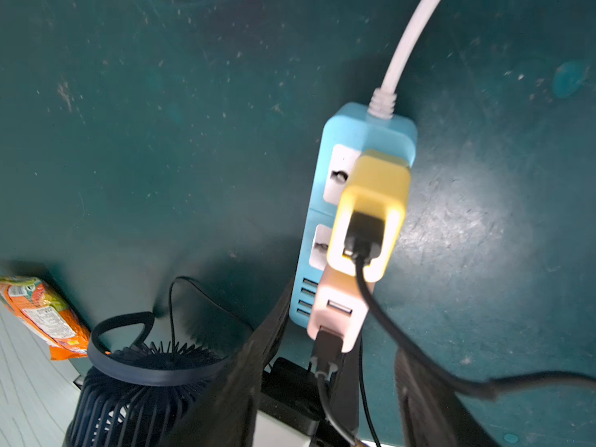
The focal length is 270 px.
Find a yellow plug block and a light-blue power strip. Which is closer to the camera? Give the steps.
Yellow plug block: at (376, 191), depth ≈ 11.0 cm
Light-blue power strip: at (354, 132), depth ≈ 13.7 cm
Depths: 11.0 < 13.7
Answer: yellow plug block
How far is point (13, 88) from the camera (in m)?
0.252
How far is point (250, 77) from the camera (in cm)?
17.9
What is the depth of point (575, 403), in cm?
20.9
